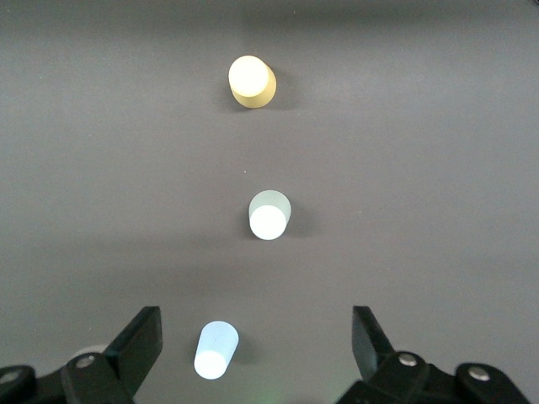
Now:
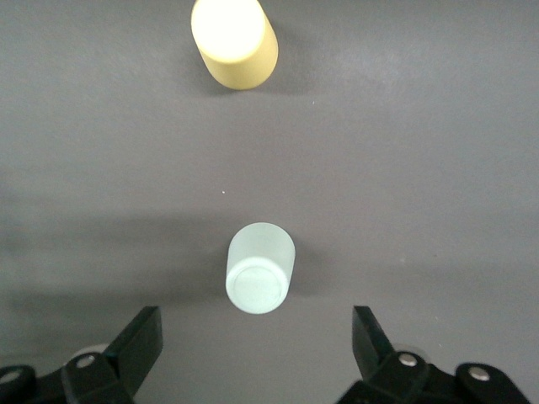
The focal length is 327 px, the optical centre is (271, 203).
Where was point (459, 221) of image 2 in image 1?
[394, 186]
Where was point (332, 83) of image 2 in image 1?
[309, 102]
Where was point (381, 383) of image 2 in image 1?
on the gripper
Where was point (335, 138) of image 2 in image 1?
[313, 136]
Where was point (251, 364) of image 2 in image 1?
[264, 285]
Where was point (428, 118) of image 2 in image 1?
[370, 121]
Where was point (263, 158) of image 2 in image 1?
[268, 149]
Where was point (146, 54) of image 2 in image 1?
[196, 88]
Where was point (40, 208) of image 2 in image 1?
[129, 185]
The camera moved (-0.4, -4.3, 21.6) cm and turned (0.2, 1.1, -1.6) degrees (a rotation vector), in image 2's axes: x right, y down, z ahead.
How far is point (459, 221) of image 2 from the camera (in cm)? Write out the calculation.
Match in image 1: (394, 186)
Lens distortion: small
Without the rotation = (394, 186) rotated by (-0.2, -1.1, 1.6) degrees = (387, 191)
Disparity in x = 387 - 459 = -72 px
Pixels from centre = 387 - 271 = 116 px
Depth = (focal length * move right - pixels from centre * move ahead) / disparity = (327 * (-0.4) - 116 * 21.6) / (-72) = (-130.8 - 2505.6) / (-72) = -2636.4 / (-72) = 36.6 cm
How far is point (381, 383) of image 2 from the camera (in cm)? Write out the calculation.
Match in image 1: it moves with the camera, so can't triangulate
Depth by eye ~ 9.3 cm
